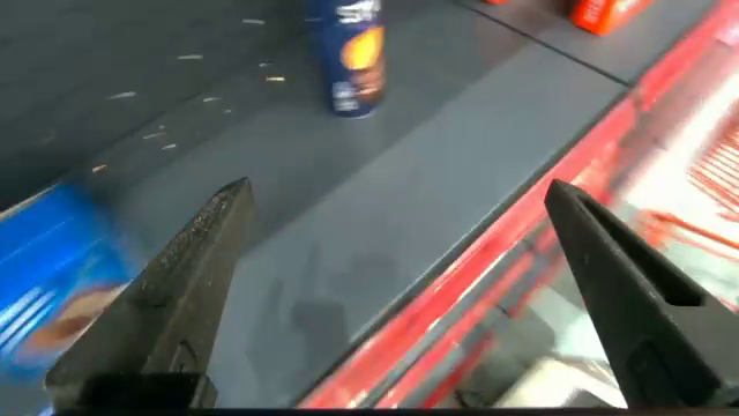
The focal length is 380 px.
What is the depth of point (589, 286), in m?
0.10
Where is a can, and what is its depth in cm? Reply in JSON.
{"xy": [348, 24], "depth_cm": 31.7}
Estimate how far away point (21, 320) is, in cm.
25.9
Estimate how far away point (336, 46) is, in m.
0.33
